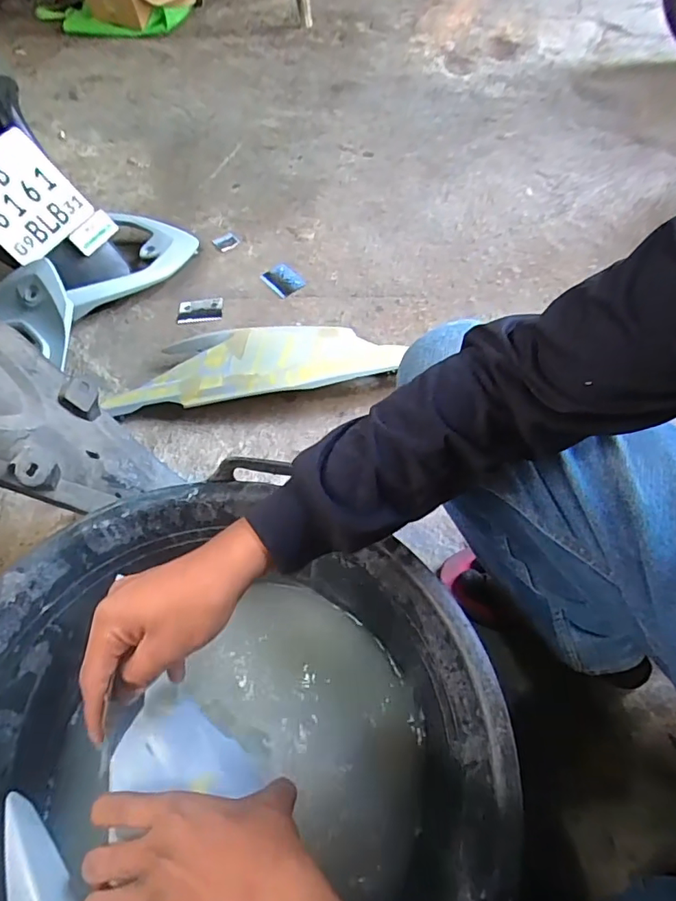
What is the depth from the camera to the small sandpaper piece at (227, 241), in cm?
113.6
